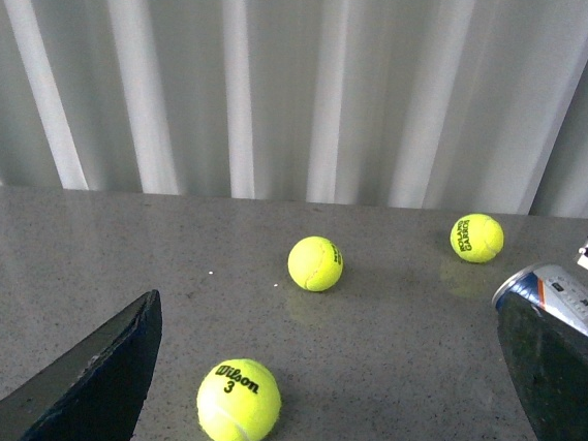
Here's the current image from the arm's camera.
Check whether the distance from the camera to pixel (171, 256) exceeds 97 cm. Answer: no
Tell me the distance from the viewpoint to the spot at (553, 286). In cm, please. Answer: about 39 cm
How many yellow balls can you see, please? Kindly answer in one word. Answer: Three
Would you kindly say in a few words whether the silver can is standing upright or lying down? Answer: Lying on its side
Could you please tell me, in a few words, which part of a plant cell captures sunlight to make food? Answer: The chloroplast
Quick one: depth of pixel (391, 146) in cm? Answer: about 68 cm
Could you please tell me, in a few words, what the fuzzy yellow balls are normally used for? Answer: Playing tennis
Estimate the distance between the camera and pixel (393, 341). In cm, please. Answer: about 45 cm
